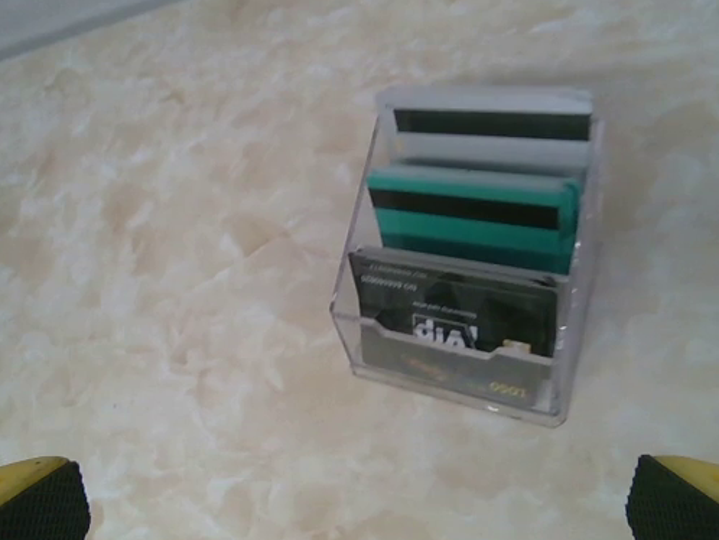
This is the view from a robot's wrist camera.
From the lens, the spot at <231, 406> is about 31.5 cm away.
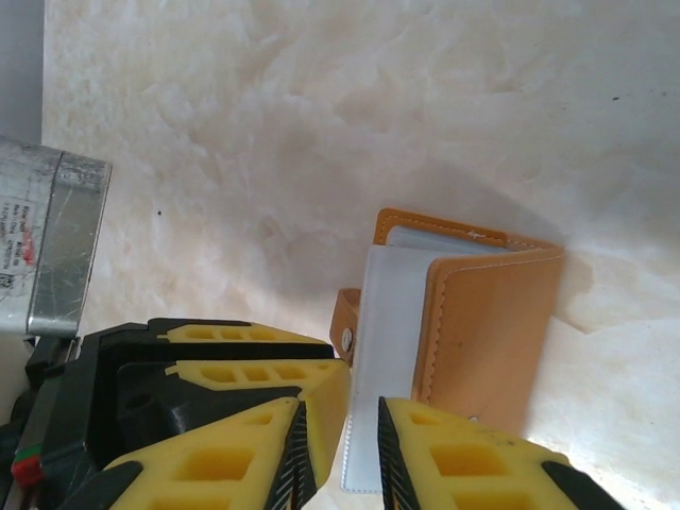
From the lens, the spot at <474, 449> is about 7.0 cm away.
